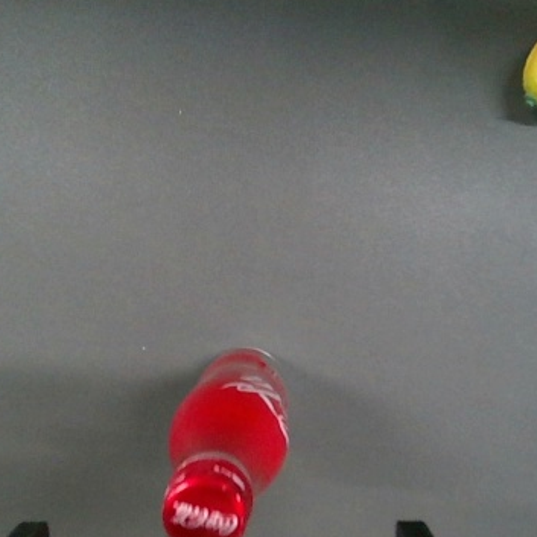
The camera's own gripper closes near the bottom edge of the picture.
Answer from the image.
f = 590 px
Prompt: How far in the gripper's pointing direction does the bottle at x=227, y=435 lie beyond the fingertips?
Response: It's 2.4 inches.

